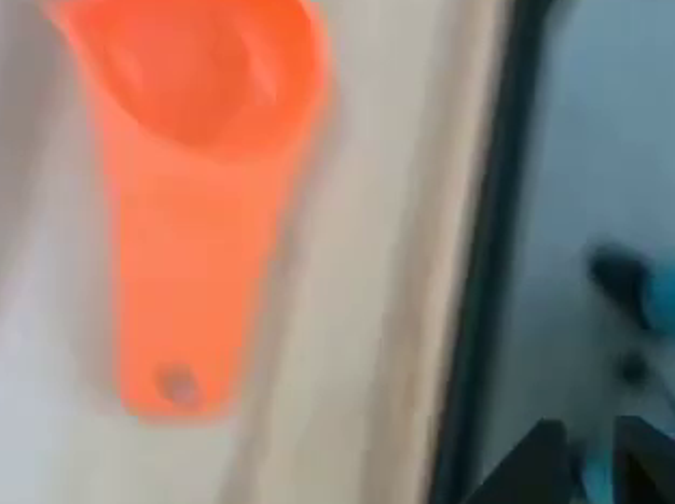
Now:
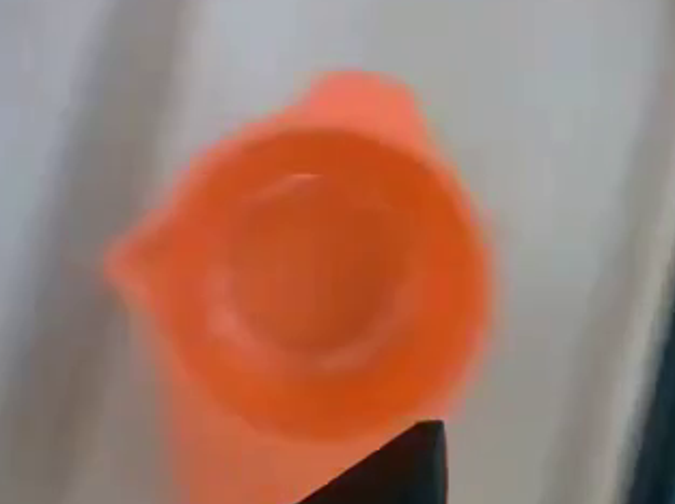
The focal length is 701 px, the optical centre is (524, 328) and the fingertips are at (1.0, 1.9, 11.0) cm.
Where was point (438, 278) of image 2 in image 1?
[283, 51]
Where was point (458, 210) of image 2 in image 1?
out of view
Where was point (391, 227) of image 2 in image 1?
[244, 19]
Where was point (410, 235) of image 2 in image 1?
[262, 21]
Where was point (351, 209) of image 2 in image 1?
[218, 0]
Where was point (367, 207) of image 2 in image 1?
out of view
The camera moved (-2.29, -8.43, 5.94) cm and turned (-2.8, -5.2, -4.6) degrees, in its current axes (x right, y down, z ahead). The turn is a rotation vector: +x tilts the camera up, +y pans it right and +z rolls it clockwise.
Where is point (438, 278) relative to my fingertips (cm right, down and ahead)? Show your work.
Same point in image 1: (283, 51)
Lens distortion: small
Without the rotation = (283, 51) rotated by (2.8, 5.2, 4.6) degrees = (372, 2)
Shift in y = 2 - 278 = -276 px
Pixels from centre = 2 - 328 = -326 px
Depth = (focal length × move down - pixels from centre × move ahead) / shift = (701 × (-8.43) - (-326) × 5.94) / (-276) = (-5909.43 - (-1936.44)) / (-276) = -3972.99 / (-276) = 14.4 cm
Right of the camera = (x - centre x) × depth / focal length = (438 - 524) × 14.4 / 701 = -1.8 cm
Down from the camera = (y - centre y) × depth / focal length = (278 - 328) × 14.4 / 701 = -1.0 cm
From the fingertips = (right, down, depth) - fingertips = (-1.8, -1.0, 14.4) - (1.0, 1.9, 11.0) = (-2.8, -2.9, 3.4) cm
Between the fingers? no
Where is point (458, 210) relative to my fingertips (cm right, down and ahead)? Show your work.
Same point in image 1: out of view, so can't triangulate
Estimated depth ≈ 13.3 cm
Right of the camera = (x - centre x) × depth / focal length = (458 - 524) × 13.3 / 701 = -1.3 cm
Down from the camera = (y - centre y) × depth / focal length = (210 - 328) × 13.3 / 701 = -2.2 cm
From the fingertips = (right, down, depth) - fingertips = (-1.3, -2.2, 13.3) - (1.0, 1.9, 11.0) = (-2.3, -4.1, 2.3) cm
Between the fingers? no
